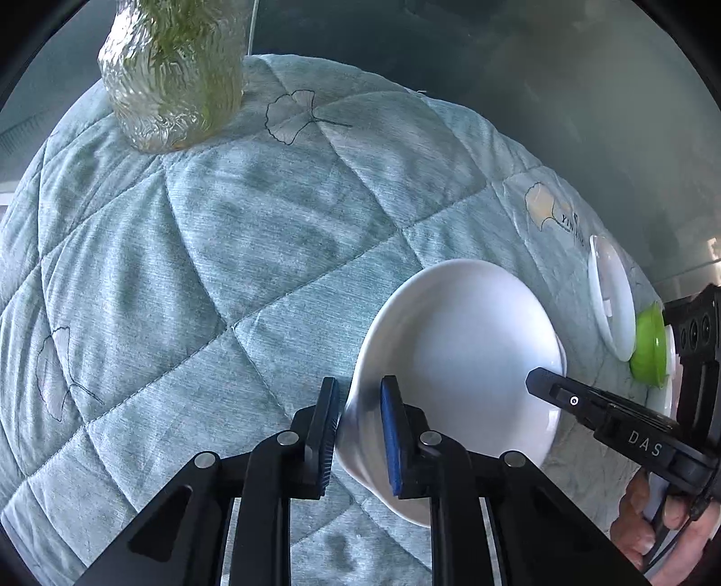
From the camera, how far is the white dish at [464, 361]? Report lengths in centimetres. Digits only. 13.6
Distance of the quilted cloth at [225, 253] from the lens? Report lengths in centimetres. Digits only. 11.5
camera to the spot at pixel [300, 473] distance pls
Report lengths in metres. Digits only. 0.065
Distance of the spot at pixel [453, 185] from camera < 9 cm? no
